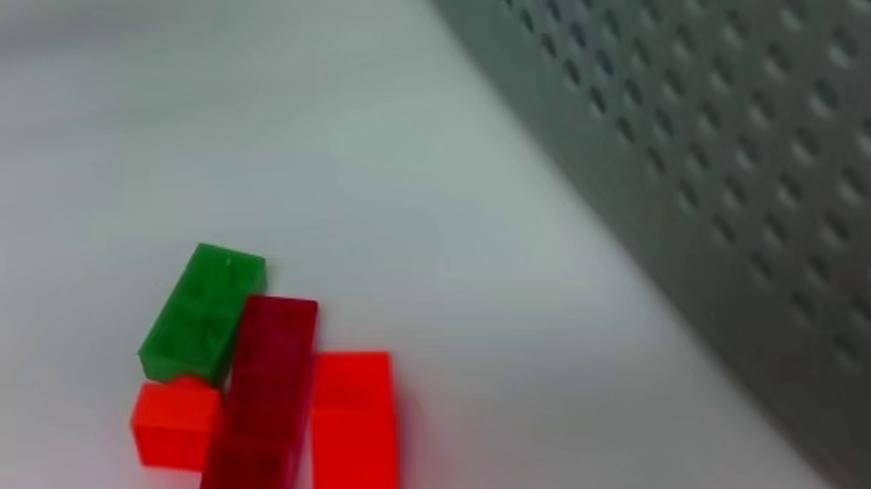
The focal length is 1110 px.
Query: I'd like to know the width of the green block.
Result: roughly 0.7 in
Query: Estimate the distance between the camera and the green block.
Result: roughly 9.2 in
